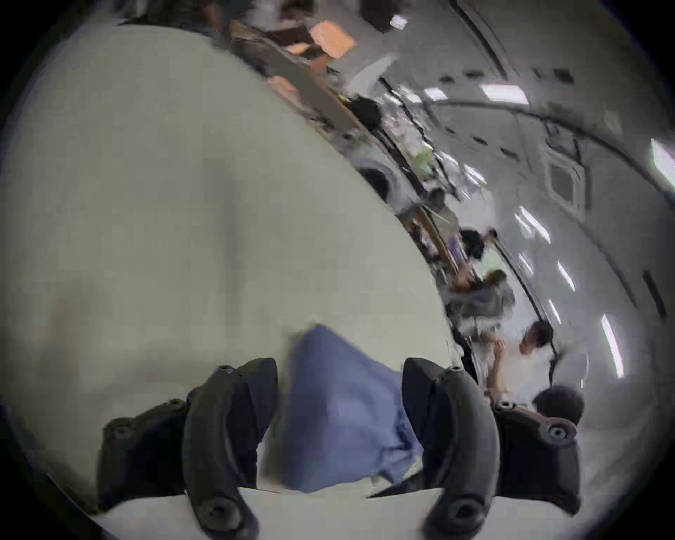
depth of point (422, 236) About 5.5 feet.
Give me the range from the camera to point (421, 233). About 5.5 feet.
